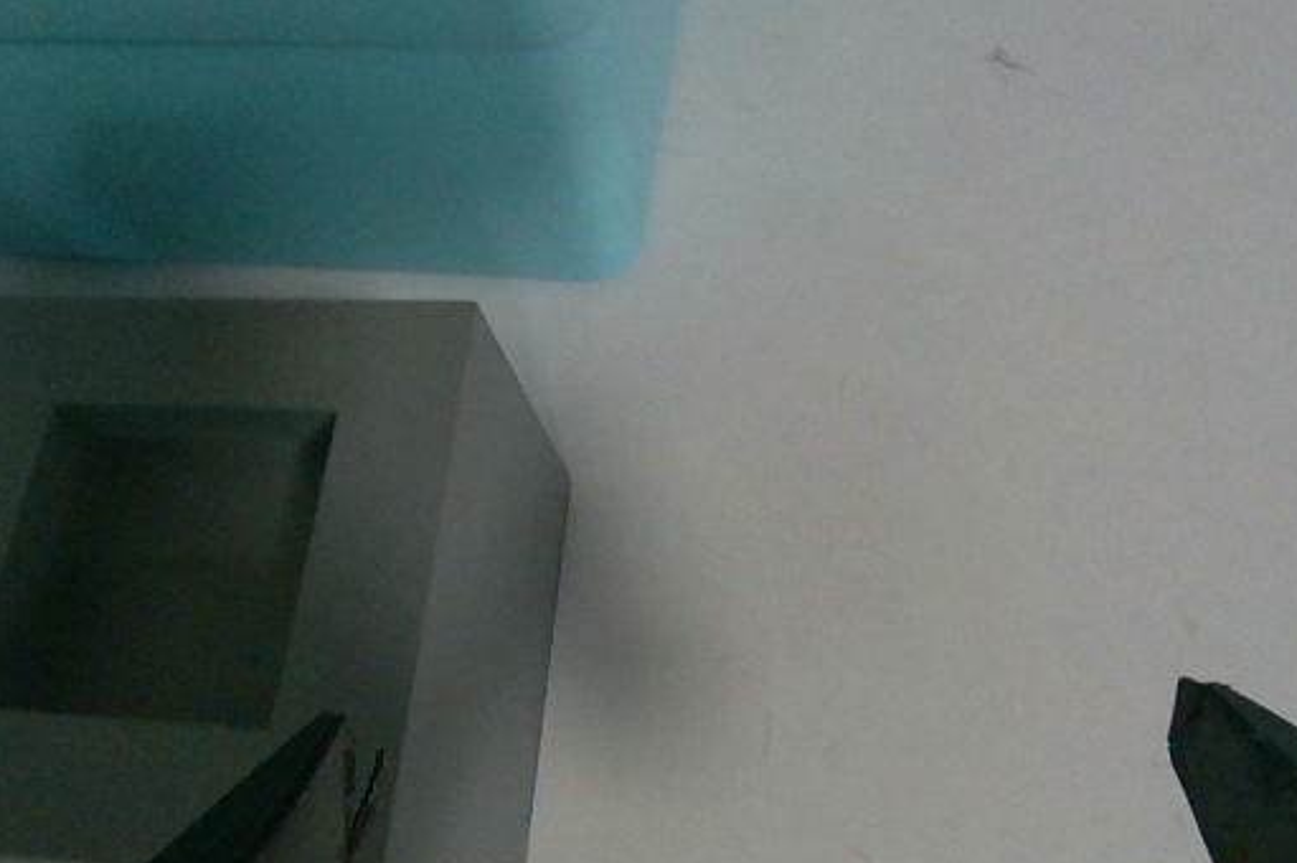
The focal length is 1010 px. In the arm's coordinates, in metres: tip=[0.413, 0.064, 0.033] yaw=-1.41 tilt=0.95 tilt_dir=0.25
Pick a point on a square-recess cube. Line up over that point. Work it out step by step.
Square-recess cube: at (211, 587)
Going straight down, the gripper lands at: (746, 836)
Offset right in the picture ≈ -0.085 m
Offset up in the picture ≈ 0.032 m
Picture right, in the arm's axes = (cos(yaw), sin(yaw)) = (cos(-1.41), sin(-1.41)) = (0.160, -0.987)
Picture up, in the arm's axes = (-sin(yaw), cos(yaw)) = (0.987, 0.160)
Move = offset right × picture right + offset up × picture up = -0.085 × (0.160, -0.987) + 0.032 × (0.987, 0.160) = (0.018, 0.089) m
New position = tip + move = (0.413, 0.064) + (0.018, 0.089) = (0.431, 0.153) m
Length of the move = √(0.018² + 0.089²) = 0.091 m
Lined up before moving (within 0.02 m)? 0.091 ≥ 0.02, so no
